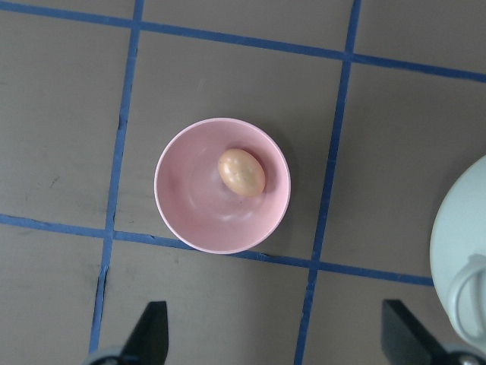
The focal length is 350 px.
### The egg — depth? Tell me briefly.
37.7 cm, roughly.

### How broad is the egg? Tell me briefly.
Looks like 5.8 cm.

